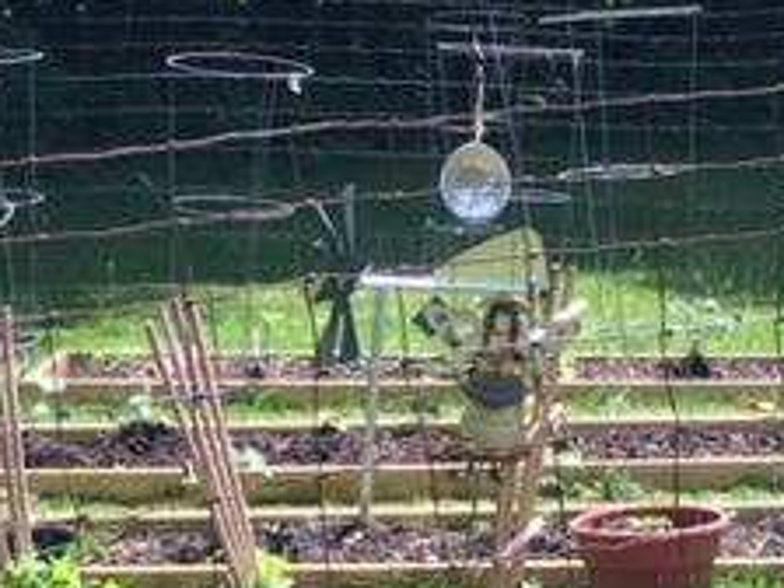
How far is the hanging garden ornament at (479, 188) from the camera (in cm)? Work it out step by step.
Endpoints: (474, 139), (474, 226)
True span ≈ 22.9 cm
Apparent span = 226 - 139 = 87 px
Focal length ≈ 2570 px
Distance = focal length * true span / apparent span = 2570 * 22.9 / 87 = 676.5 cm
